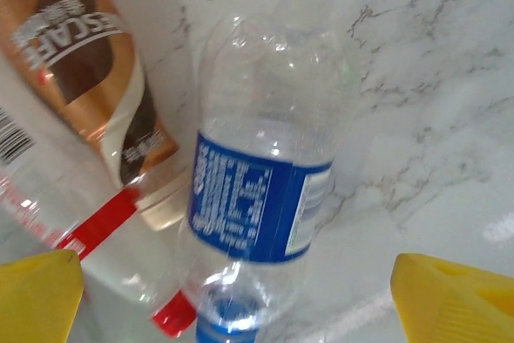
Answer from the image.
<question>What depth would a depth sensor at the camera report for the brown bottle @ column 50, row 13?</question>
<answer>Roughly 14.5 cm from the viewpoint.</answer>
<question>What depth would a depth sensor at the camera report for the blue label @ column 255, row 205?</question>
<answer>Roughly 12.1 cm from the viewpoint.</answer>
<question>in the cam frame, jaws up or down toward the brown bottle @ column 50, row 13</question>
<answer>Looks like up.</answer>
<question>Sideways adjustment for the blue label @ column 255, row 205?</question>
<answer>0.6 cm to the right, roughly.</answer>
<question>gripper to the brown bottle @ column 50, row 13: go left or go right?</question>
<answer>Confirmed: left.</answer>
